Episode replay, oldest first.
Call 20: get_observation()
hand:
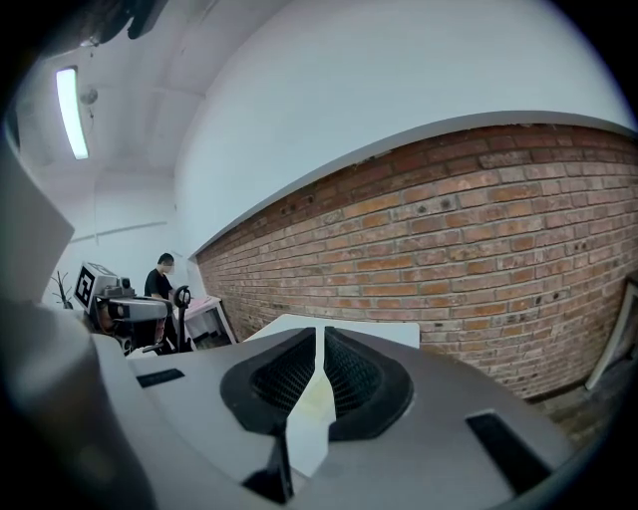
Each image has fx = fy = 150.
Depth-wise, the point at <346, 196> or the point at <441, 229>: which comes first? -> point at <441, 229>
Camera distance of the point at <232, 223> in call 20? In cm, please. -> 95.7
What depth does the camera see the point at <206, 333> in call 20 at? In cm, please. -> 216.2
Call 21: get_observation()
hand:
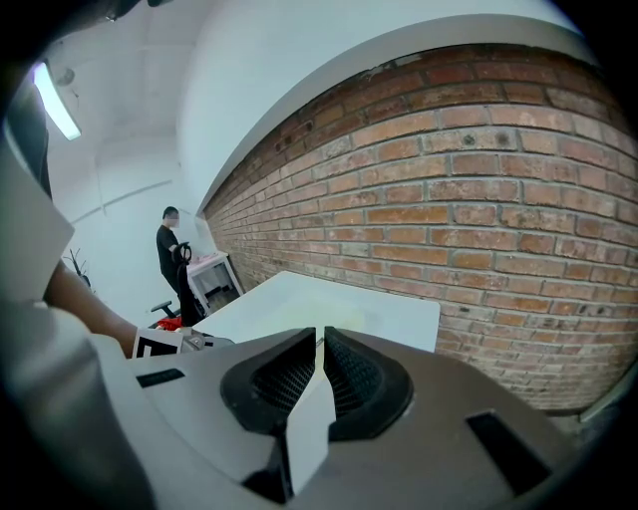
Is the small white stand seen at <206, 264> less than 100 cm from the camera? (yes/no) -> No
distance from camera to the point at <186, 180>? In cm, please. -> 161.6
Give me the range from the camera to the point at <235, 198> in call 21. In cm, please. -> 104.7
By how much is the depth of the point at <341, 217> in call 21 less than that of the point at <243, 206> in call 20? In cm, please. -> 26.6
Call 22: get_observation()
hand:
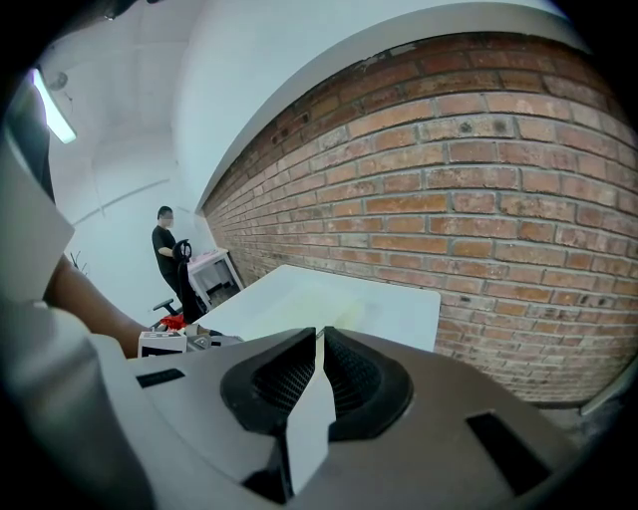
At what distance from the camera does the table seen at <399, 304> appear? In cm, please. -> 41.9
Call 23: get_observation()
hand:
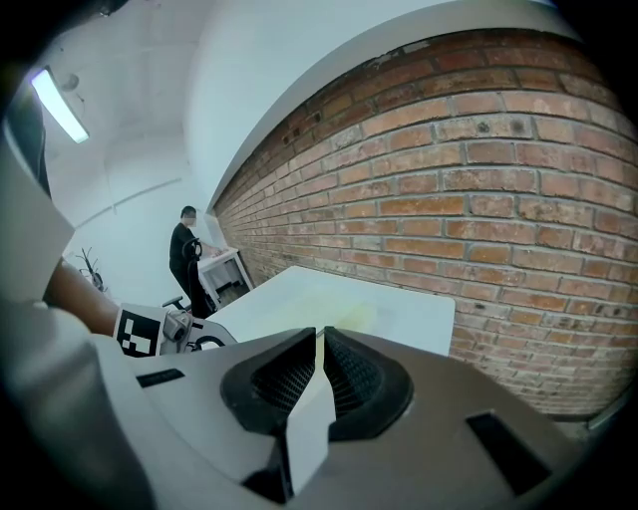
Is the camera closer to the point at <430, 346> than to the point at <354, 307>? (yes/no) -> Yes
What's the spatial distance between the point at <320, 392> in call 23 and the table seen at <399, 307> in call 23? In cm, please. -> 31.6
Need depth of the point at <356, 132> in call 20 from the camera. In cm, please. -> 39.9
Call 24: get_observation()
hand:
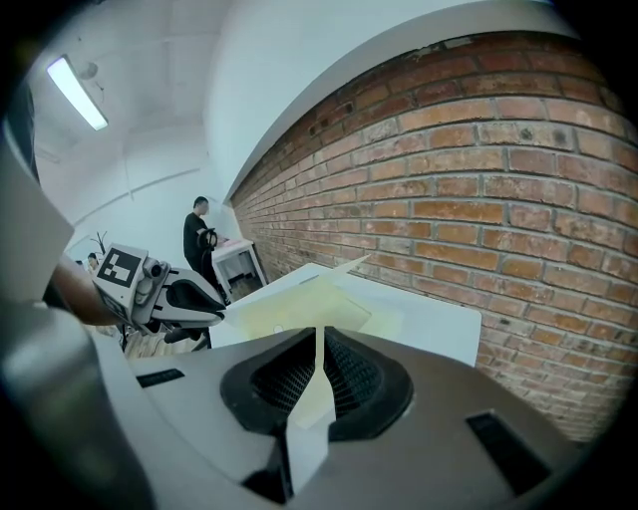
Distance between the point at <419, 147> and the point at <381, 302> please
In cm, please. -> 46.9
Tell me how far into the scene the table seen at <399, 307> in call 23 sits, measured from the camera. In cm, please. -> 41.5
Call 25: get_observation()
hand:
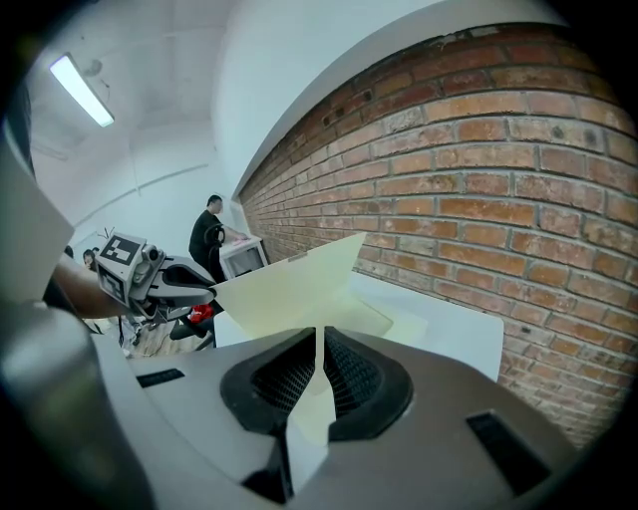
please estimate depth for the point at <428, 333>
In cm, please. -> 30.8
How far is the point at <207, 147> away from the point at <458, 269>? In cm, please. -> 327.5
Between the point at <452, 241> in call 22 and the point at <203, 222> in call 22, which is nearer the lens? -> point at <452, 241> in call 22
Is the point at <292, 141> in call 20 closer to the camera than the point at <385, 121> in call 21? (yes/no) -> No
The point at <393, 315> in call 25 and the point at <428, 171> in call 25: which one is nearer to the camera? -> point at <428, 171> in call 25
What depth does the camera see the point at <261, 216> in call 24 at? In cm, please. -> 133.8
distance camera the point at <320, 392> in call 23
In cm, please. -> 25.6
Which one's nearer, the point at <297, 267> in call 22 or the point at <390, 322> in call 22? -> point at <390, 322> in call 22
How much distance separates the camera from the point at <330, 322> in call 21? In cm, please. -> 46.2
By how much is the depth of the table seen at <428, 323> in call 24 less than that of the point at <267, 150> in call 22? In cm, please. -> 27.9
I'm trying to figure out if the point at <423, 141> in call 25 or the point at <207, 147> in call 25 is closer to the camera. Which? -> point at <423, 141> in call 25
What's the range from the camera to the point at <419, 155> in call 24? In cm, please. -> 30.2
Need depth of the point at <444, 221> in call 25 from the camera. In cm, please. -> 31.9
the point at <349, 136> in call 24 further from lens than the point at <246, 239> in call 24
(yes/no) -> No
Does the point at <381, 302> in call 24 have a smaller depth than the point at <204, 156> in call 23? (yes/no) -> Yes
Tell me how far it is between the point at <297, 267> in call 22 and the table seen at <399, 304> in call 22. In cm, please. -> 57.1
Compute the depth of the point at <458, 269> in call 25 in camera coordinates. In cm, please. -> 32.6
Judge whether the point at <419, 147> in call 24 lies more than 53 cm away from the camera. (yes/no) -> No
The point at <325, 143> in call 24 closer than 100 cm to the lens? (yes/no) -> Yes
